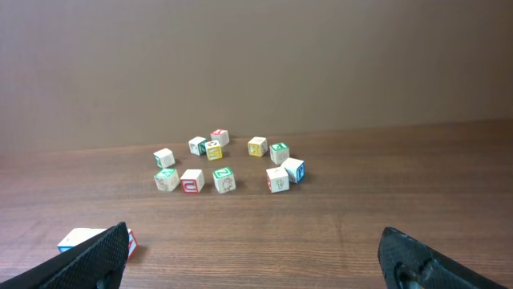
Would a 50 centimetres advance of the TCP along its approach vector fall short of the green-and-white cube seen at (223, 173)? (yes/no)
No.
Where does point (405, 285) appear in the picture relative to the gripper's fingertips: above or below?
Below.
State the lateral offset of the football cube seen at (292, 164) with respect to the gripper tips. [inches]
2.5 inches to the right.
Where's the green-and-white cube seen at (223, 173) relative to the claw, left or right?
Left.
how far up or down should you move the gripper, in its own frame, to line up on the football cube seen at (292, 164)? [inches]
5.7 inches down.
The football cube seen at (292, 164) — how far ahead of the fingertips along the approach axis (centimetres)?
About 31.6 centimetres.
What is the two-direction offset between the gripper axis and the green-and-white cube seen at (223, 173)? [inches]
2.1 inches to the left; 6.2 inches down.
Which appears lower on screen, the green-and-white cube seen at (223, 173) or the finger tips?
The finger tips.
